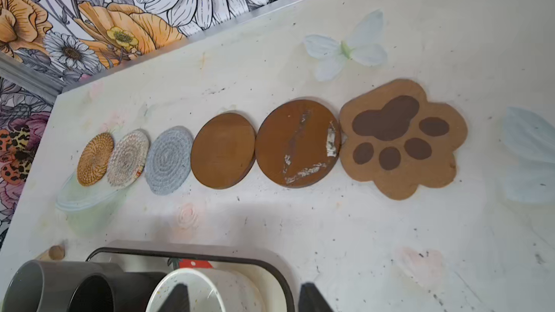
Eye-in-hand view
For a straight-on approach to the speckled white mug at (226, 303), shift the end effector 1.2 centimeters to the left and 11.1 centimeters down.
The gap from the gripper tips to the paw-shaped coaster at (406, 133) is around 25.6 centimeters.
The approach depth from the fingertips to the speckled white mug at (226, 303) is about 7.3 centimeters.
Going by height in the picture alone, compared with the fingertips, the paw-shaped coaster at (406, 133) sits higher.
